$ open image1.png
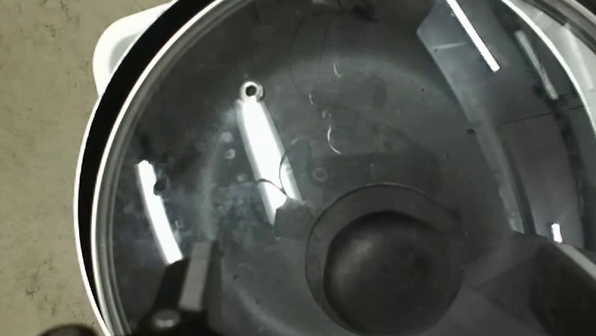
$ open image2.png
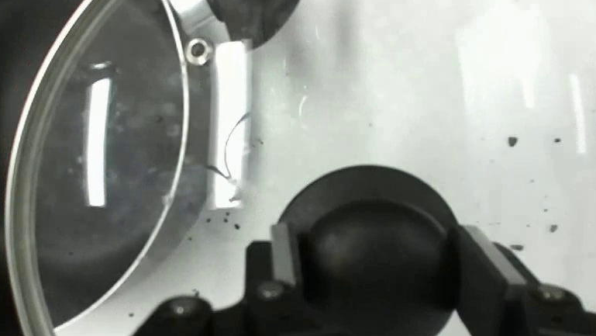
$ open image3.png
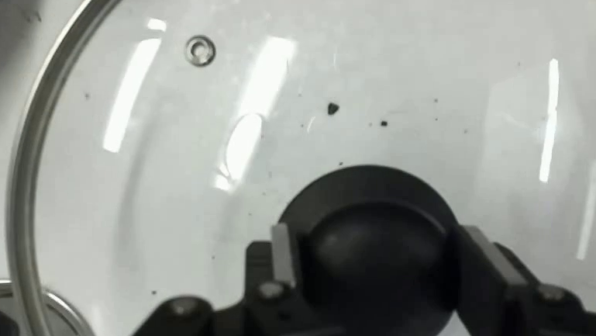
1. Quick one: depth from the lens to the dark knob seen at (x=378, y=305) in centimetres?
15.2
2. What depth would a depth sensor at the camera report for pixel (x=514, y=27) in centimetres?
26.2
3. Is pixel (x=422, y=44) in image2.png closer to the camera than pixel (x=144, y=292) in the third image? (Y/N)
N
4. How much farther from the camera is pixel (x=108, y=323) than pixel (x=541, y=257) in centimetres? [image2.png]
5.9
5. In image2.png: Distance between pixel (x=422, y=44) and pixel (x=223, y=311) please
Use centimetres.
26.8
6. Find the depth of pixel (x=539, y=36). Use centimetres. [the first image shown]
22.1
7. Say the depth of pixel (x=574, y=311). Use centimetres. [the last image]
12.3
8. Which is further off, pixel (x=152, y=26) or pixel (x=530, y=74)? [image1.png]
pixel (x=152, y=26)
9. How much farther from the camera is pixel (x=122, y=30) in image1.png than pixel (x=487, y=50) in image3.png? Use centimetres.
11.0
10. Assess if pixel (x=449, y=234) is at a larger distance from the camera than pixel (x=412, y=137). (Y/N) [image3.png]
N
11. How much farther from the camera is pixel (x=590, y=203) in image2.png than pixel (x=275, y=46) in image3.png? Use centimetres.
7.0
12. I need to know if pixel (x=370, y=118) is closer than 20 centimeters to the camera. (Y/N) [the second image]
N
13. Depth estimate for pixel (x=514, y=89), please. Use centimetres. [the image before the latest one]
34.6
